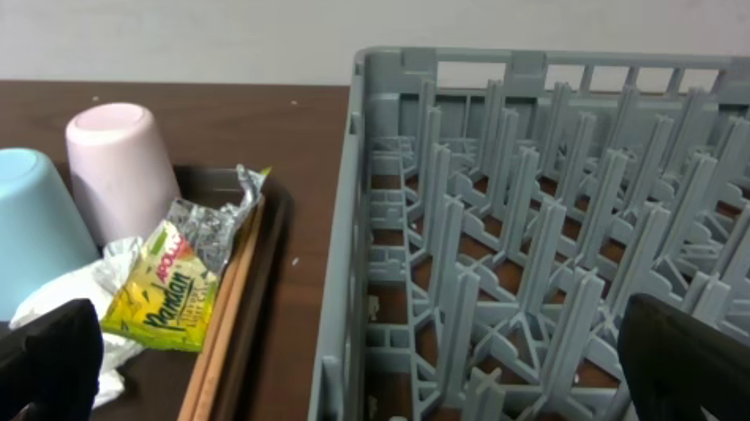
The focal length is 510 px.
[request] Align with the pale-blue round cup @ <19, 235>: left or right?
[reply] left
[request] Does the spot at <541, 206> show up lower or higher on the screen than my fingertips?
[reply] higher
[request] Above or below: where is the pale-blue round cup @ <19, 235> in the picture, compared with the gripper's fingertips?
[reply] above
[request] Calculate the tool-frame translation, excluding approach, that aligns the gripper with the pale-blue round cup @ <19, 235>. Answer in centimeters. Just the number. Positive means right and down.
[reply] (-19.1, 8.8)
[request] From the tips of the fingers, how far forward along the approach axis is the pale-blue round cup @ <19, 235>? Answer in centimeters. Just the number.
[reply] 16.6
